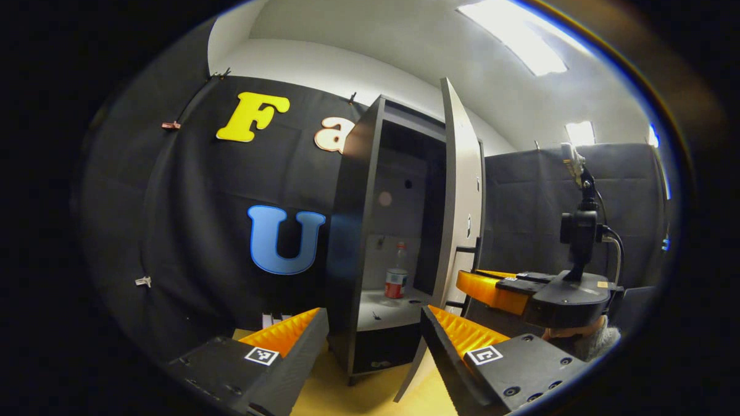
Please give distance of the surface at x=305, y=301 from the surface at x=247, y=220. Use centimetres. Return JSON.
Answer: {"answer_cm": 44.2}
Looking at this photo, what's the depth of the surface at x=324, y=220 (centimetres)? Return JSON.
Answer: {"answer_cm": 80.5}
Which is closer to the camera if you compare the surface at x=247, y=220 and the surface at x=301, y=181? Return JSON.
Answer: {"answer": "surface at x=247, y=220"}
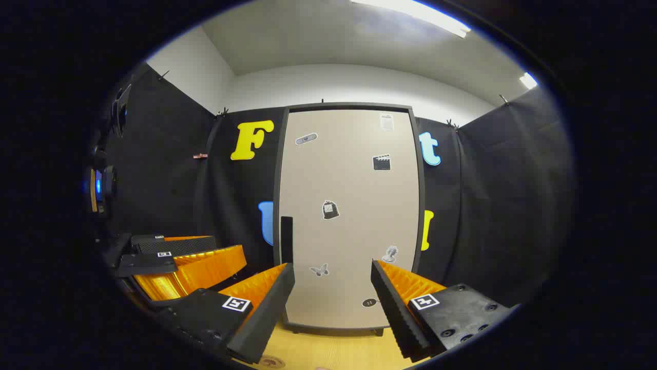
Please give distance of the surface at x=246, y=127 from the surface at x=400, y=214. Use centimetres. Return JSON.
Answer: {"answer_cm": 106.5}
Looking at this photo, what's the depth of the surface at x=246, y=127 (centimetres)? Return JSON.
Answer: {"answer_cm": 92.9}
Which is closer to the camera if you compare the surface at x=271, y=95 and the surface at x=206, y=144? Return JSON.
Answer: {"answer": "surface at x=206, y=144"}
